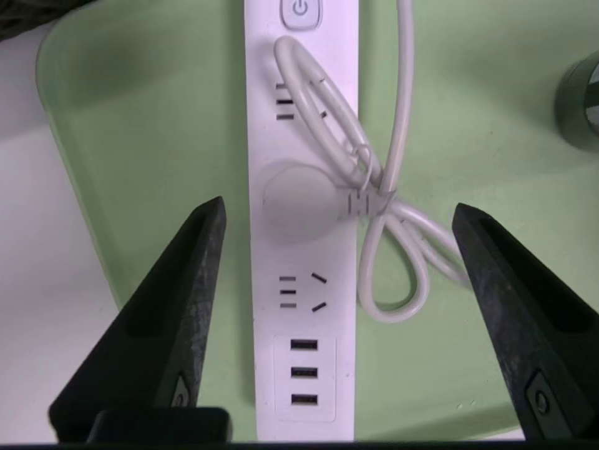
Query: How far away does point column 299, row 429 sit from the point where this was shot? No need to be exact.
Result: 8 inches
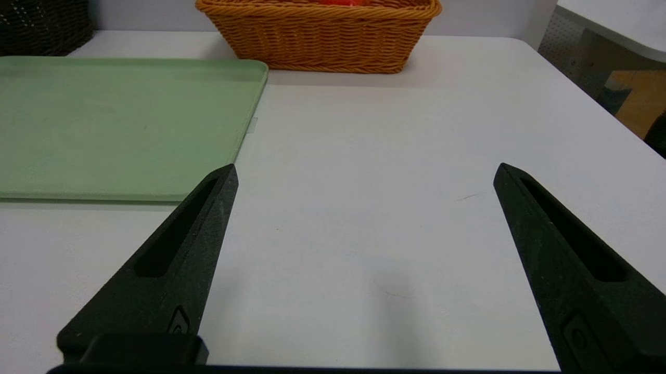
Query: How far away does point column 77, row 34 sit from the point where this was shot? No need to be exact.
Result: 20 inches
